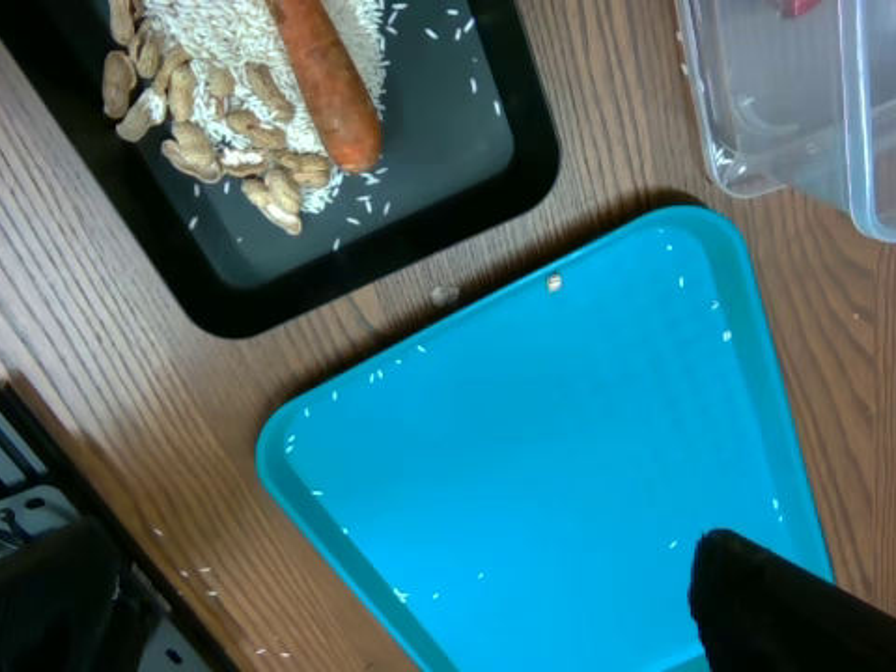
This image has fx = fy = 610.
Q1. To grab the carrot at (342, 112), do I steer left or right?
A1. My answer: left.

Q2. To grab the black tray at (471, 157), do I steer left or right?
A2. My answer: right.

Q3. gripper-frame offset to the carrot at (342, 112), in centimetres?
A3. It's 2.6 cm left, 4.5 cm up and 20.0 cm forward.

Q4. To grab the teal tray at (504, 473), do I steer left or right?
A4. My answer: right.

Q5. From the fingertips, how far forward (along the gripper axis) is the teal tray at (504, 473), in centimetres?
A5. The teal tray at (504, 473) is 24.2 cm ahead.

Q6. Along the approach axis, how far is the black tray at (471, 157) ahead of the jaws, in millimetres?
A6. 238 mm from the fingertips.

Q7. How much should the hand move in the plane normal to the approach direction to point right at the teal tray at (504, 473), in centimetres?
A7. You'd move 6.5 cm right and 17.8 cm down.

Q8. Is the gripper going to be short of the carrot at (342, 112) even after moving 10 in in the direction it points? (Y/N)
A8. N

